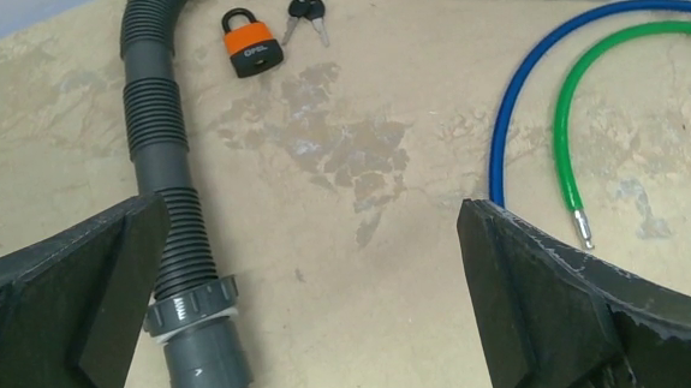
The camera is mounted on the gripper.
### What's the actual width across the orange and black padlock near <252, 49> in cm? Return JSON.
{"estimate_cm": 4.1}

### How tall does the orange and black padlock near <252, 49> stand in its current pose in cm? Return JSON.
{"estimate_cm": 2.5}

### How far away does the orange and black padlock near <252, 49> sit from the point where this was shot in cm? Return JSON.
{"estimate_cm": 46.3}

